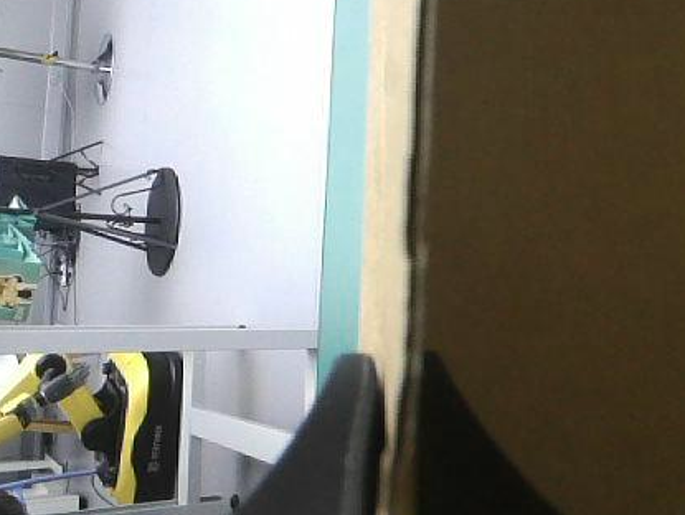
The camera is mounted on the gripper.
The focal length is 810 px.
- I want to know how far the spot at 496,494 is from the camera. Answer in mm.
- 81 mm
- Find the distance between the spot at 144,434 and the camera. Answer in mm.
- 3353 mm
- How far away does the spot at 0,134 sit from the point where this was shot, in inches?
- 209.4 in
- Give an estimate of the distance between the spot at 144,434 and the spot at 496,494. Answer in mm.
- 3435 mm
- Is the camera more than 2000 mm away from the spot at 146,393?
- yes
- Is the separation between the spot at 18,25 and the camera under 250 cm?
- no
